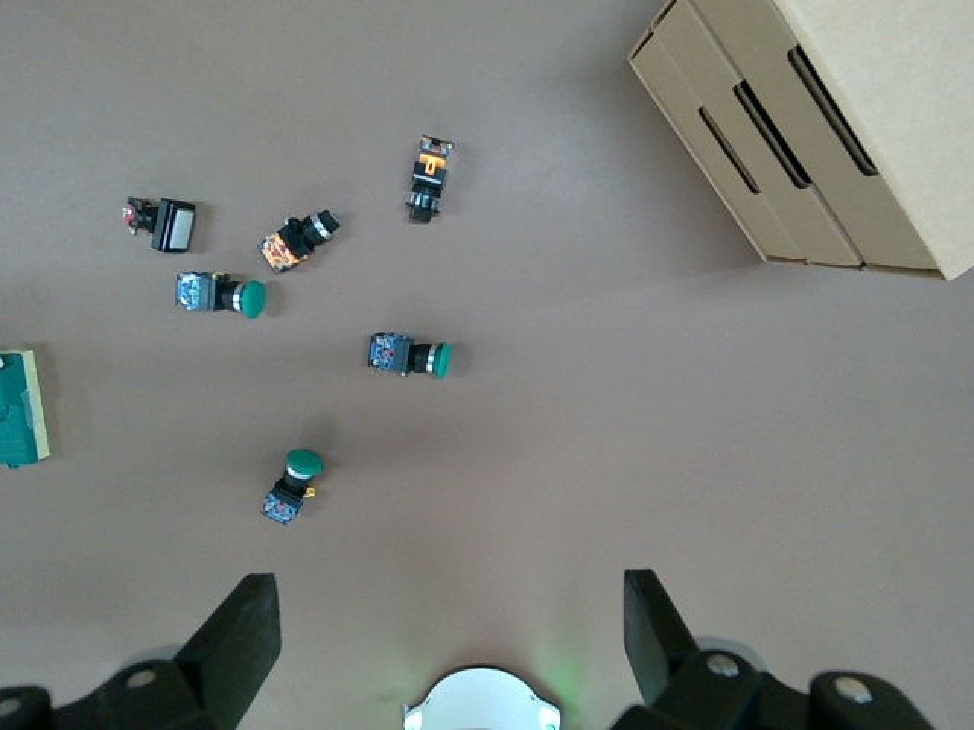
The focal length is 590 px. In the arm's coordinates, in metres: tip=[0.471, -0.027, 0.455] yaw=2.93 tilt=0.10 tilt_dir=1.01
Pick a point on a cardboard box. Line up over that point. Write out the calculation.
Cardboard box: pixel (824, 114)
Where the gripper would land: (490, 333)
Error right in the picture ≈ 0.207 m
Error up in the picture ≈ 0.166 m
Picture right, in the arm's axes = (cos(yaw), sin(yaw)) = (cos(2.93), sin(2.93)) = (-0.978, 0.210)
Picture up, in the arm's axes = (-sin(yaw), cos(yaw)) = (-0.210, -0.978)
Move = error right × picture right + error up × picture up = 0.207 × (-0.978, 0.210) + 0.166 × (-0.210, -0.978) = (-0.237, -0.119) m
New position = tip + move = (0.471, -0.027) + (-0.237, -0.119) = (0.234, -0.146) m
Distance to move = √((-0.237)² + (-0.119)²) = 0.265 m
Lined up before the move (within 0.02 m)? 0.265 ≥ 0.02, so no
